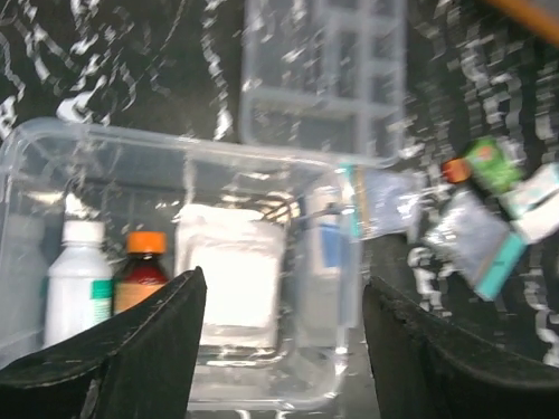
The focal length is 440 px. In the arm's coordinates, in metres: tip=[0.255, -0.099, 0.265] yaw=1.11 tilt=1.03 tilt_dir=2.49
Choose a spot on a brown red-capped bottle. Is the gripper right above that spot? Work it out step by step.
Brown red-capped bottle: pixel (142, 275)
Spot straight below the gripper: (201, 280)
Error right in the picture ≈ -0.048 m
Error up in the picture ≈ 0.003 m
Picture right, in the arm's axes = (cos(yaw), sin(yaw)) = (cos(1.11), sin(1.11)) = (0.445, 0.896)
Picture up, in the arm's axes = (-sin(yaw), cos(yaw)) = (-0.896, 0.445)
Move = error right × picture right + error up × picture up = -0.048 × (0.445, 0.896) + 0.003 × (-0.896, 0.445) = (-0.024, -0.042) m
Goal = tip + move = (0.255, -0.099) + (-0.024, -0.042) = (0.231, -0.141) m
Distance to move = √((-0.024)² + (-0.042)²) = 0.048 m
Lined up (within 0.02 m)? 0.048 ≥ 0.02, so no
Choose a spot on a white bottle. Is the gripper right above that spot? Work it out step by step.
White bottle: pixel (79, 275)
Spot straight below the gripper: (201, 280)
Error right in the picture ≈ -0.093 m
Error up in the picture ≈ 0.002 m
Picture right, in the arm's axes = (cos(yaw), sin(yaw)) = (cos(1.11), sin(1.11)) = (0.445, 0.896)
Picture up, in the arm's axes = (-sin(yaw), cos(yaw)) = (-0.896, 0.445)
Move = error right × picture right + error up × picture up = -0.093 × (0.445, 0.896) + 0.002 × (-0.896, 0.445) = (-0.043, -0.082) m
Goal = tip + move = (0.255, -0.099) + (-0.043, -0.082) = (0.212, -0.181) m
Distance to move = √((-0.043)² + (-0.082)²) = 0.093 m
Lined up (within 0.02 m)? 0.093 ≥ 0.02, so no
